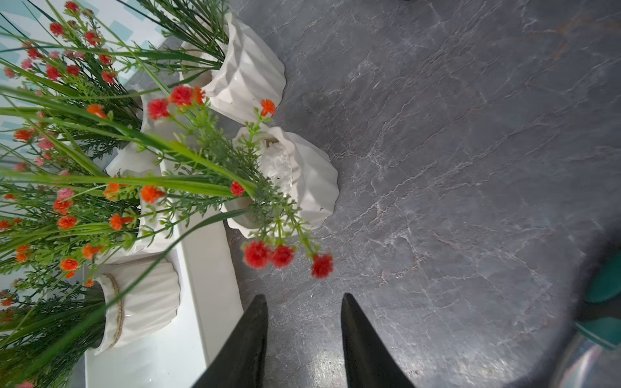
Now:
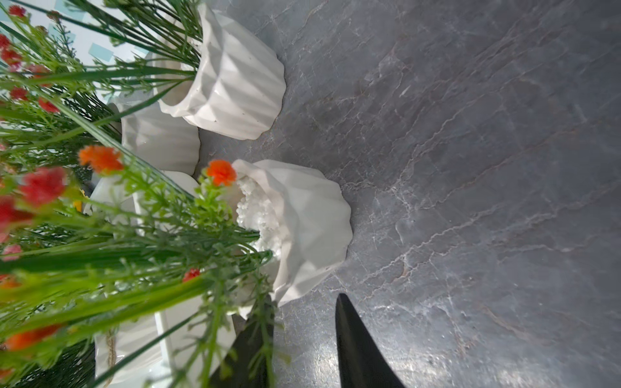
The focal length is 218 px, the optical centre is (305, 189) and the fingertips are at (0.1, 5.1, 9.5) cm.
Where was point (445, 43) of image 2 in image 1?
[403, 52]
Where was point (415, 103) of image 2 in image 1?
[383, 93]
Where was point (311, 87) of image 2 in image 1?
[306, 82]
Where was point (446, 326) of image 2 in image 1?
[407, 249]
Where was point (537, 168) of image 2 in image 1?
[460, 133]
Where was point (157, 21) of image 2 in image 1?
[195, 22]
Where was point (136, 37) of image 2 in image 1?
[181, 32]
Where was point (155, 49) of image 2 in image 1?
[193, 42]
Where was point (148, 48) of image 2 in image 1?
[189, 41]
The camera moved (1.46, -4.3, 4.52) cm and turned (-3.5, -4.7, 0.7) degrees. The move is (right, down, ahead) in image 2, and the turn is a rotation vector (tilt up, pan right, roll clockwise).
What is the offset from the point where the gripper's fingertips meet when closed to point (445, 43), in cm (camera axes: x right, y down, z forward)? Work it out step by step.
In image 1: (403, 52)
Lens distortion: small, but non-square pixels can throw off triangulation
Depth by eye ≈ 13.8 cm
Right of the camera ≈ 8.9 cm
Down from the camera ≈ -8.6 cm
From the fingertips = (right, down, depth) - fingertips = (8.9, -8.6, 13.8) - (0.1, 5.1, 9.5) = (8.8, -13.7, 4.3) cm
Would the fingertips close on that exact spot? no
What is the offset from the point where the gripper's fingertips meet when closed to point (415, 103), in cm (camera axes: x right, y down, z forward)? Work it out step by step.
In image 1: (383, 93)
Lens distortion: small, but non-square pixels can throw off triangulation
Depth by eye ≈ 14.6 cm
Right of the camera ≈ 7.4 cm
Down from the camera ≈ -5.3 cm
From the fingertips = (right, down, depth) - fingertips = (7.4, -5.3, 14.6) - (0.1, 5.1, 9.5) = (7.3, -10.4, 5.1) cm
Would the fingertips close on that exact spot? no
